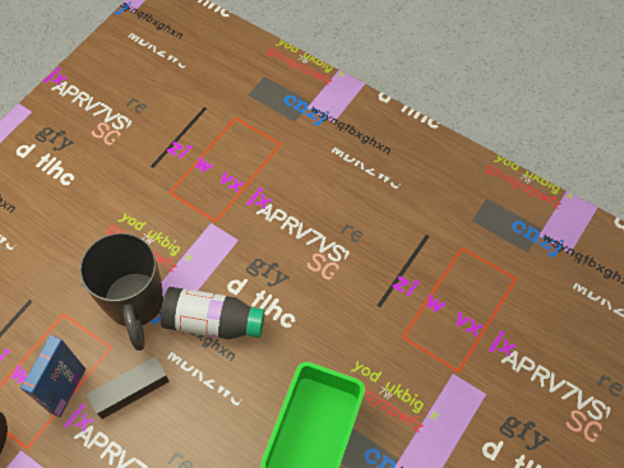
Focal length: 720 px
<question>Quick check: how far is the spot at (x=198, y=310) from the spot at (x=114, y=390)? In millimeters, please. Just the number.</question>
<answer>112</answer>
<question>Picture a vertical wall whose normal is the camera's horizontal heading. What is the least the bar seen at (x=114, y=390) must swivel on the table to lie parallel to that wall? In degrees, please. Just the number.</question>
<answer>32</answer>
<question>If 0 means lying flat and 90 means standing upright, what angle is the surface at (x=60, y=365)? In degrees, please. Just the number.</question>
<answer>90</answer>
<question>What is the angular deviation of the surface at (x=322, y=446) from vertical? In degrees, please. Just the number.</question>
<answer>90</answer>
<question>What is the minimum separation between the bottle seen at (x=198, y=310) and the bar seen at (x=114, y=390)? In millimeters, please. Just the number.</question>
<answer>32</answer>
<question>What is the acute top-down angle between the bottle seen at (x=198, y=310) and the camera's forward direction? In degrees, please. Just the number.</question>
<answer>84</answer>
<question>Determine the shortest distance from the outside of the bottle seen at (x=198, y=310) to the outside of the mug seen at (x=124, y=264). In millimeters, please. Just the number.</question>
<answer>6</answer>
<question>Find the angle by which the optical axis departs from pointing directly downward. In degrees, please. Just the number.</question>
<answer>29</answer>
